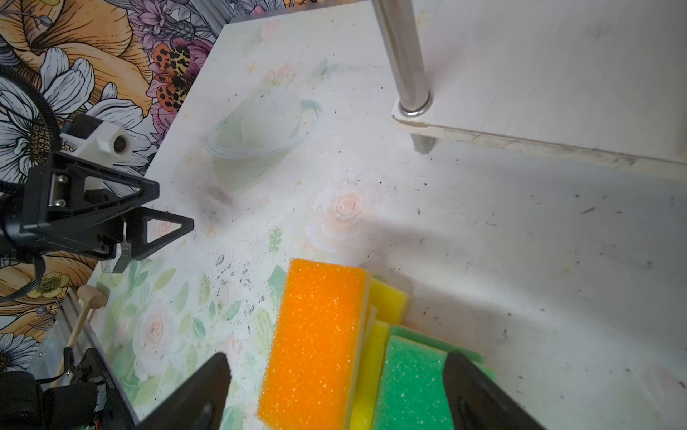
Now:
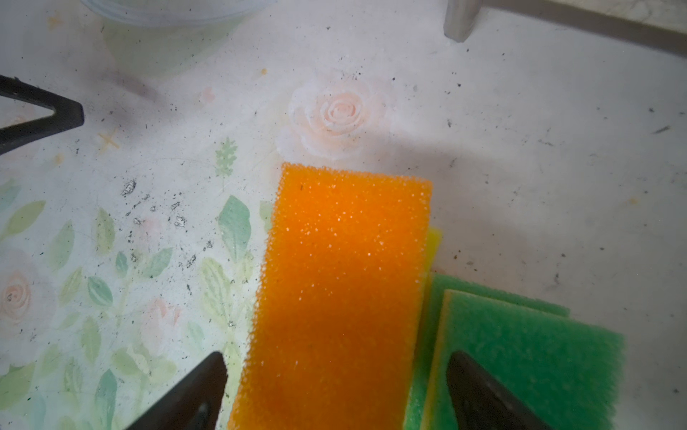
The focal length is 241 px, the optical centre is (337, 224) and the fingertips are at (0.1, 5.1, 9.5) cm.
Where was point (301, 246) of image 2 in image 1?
[296, 304]
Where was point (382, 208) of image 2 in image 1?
[338, 284]
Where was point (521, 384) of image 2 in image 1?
[429, 403]
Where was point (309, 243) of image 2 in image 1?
[300, 303]
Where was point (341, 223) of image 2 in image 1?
[317, 292]
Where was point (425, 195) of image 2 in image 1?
[360, 277]
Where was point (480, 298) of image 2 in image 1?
[409, 342]
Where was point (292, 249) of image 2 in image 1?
[292, 306]
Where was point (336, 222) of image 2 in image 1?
[314, 292]
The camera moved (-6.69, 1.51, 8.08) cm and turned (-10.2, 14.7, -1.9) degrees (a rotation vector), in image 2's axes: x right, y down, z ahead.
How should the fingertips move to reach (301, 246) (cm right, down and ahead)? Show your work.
Same point in image 1: (296, 304)
Lens distortion: small
Without the rotation = (296, 304) rotated by (10.2, -14.7, 1.9) degrees = (229, 260)
Disparity in x = 229 - 301 = -72 px
Pixels from centre = 229 - 337 = -108 px
Depth = (focal length * move right - pixels from centre * move ahead) / disparity = (241 * (-6.69) - (-108) * 8.08) / (-72) = (-1612.29 - (-872.64)) / (-72) = -739.65 / (-72) = 10.3 cm
Right of the camera = (x - centre x) * depth / focal length = (301 - 337) * 10.3 / 241 = -1.5 cm
Down from the camera = (y - centre y) * depth / focal length = (246 - 224) * 10.3 / 241 = 0.9 cm
From the fingertips = (right, down, depth) - fingertips = (-1.5, 0.9, 10.3) - (0.1, 5.1, 9.5) = (-1.6, -4.2, 0.8) cm
Between the fingers? no
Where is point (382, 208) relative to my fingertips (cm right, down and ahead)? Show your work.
Same point in image 1: (338, 284)
Lens distortion: small
Without the rotation = (338, 284) rotated by (10.2, -14.7, 1.9) degrees = (274, 240)
Disparity in x = 274 - 382 = -108 px
Pixels from centre = 274 - 337 = -63 px
Depth = (focal length * move right - pixels from centre * move ahead) / disparity = (241 * (-6.69) - (-63) * 8.08) / (-108) = (-1612.29 - (-509.04)) / (-108) = -1103.25 / (-108) = 10.2 cm
Right of the camera = (x - centre x) * depth / focal length = (382 - 337) * 10.2 / 241 = 1.9 cm
Down from the camera = (y - centre y) * depth / focal length = (208 - 224) * 10.2 / 241 = -0.7 cm
From the fingertips = (right, down, depth) - fingertips = (1.9, -0.7, 10.2) - (0.1, 5.1, 9.5) = (1.8, -5.8, 0.7) cm
Between the fingers? no
